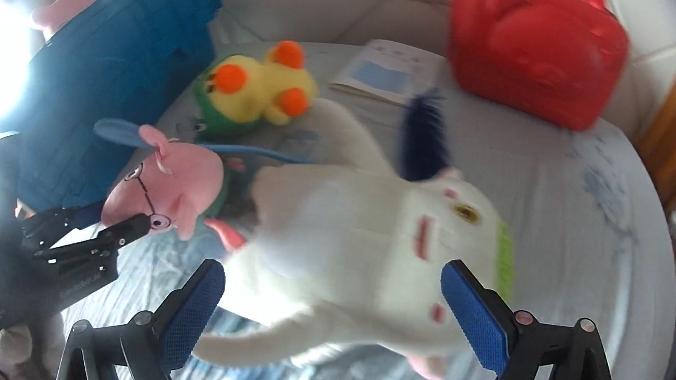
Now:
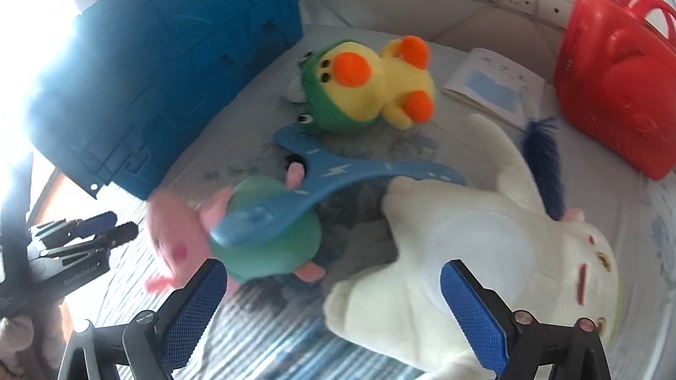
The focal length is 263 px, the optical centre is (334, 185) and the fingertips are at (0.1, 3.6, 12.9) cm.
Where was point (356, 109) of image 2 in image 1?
[237, 113]
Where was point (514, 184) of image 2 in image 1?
[357, 155]
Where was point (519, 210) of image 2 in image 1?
[358, 176]
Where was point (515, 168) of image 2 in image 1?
[351, 137]
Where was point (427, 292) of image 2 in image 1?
[264, 260]
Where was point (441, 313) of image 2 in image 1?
[273, 274]
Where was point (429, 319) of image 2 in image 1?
[266, 281]
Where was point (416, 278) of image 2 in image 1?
[259, 251]
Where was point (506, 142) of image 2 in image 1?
[347, 119]
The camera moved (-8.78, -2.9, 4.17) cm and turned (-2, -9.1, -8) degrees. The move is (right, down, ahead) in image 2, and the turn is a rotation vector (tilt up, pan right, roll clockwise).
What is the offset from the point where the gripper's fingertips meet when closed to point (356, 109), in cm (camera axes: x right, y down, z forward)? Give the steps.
In image 1: (237, 113)
Lens distortion: too large to triangulate
Depth ~ 29.9 cm
Right of the camera ~ 2.6 cm
Down from the camera ~ -8.9 cm
From the fingertips = (right, down, depth) - fingertips = (2.6, -8.9, 29.9) - (0.1, 3.6, 12.9) = (2.5, -12.5, 17.0) cm
Is that point where the fingertips would close? no
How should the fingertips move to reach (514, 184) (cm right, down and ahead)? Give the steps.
In image 1: (357, 155)
Lens distortion: too large to triangulate
Depth ~ 17.1 cm
Right of the camera ~ 14.2 cm
Down from the camera ~ -0.1 cm
From the fingertips = (right, down, depth) - fingertips = (14.2, -0.1, 17.1) - (0.1, 3.6, 12.9) = (14.1, -3.7, 4.2) cm
Is that point where the fingertips would close? no
